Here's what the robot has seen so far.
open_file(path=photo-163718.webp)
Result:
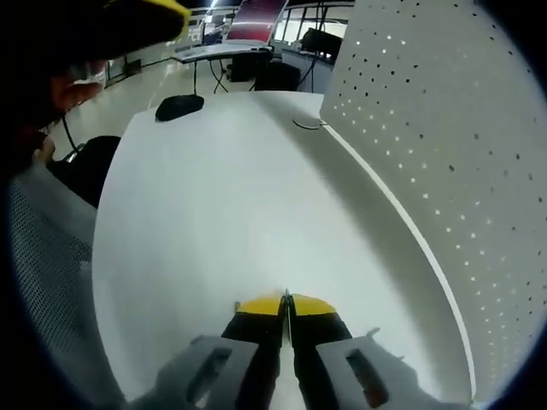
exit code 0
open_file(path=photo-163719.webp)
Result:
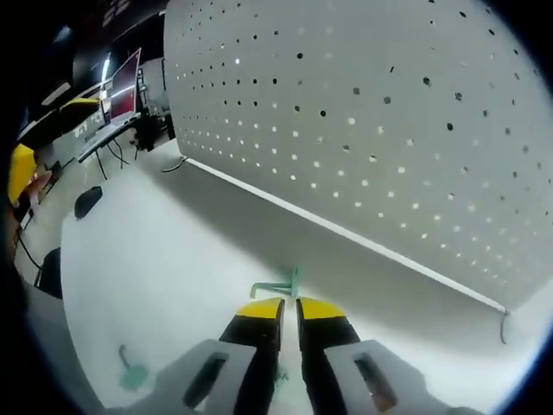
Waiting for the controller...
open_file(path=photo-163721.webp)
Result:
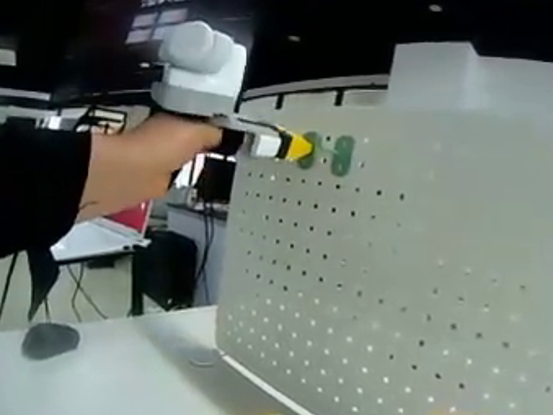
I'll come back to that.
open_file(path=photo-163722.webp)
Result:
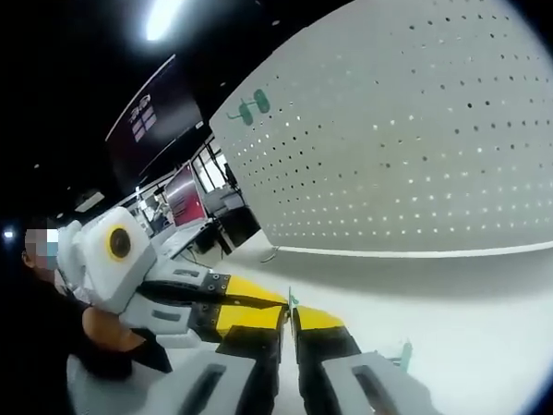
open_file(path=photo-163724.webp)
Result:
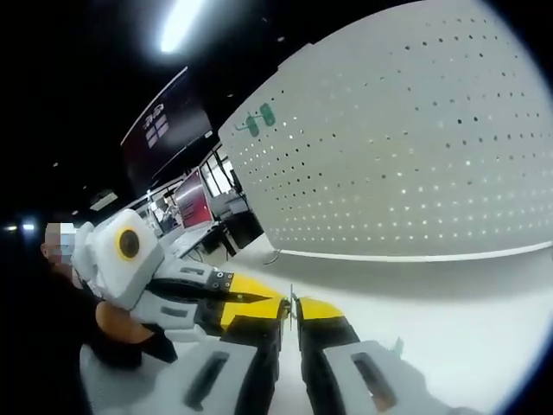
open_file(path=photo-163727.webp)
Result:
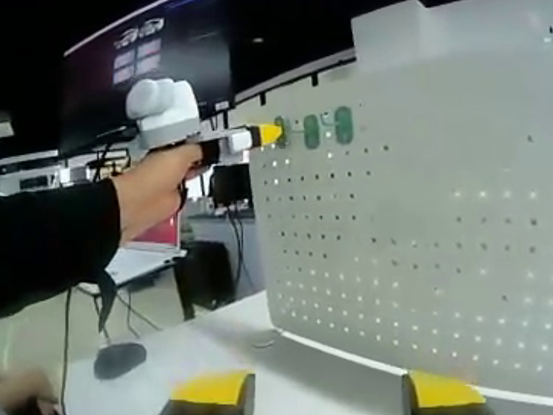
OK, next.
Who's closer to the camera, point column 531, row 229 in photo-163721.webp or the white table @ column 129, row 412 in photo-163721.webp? point column 531, row 229 in photo-163721.webp
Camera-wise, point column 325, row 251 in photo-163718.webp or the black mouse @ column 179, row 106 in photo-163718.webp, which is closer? point column 325, row 251 in photo-163718.webp
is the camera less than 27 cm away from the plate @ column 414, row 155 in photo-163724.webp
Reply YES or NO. YES
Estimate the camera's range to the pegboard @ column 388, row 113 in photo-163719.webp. 10.6 cm
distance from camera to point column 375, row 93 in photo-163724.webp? 17.4 cm
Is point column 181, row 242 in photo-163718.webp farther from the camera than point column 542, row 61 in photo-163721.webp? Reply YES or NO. NO
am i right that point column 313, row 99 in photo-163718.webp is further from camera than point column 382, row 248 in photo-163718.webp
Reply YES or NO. YES
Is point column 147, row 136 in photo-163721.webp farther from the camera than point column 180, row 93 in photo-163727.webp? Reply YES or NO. NO
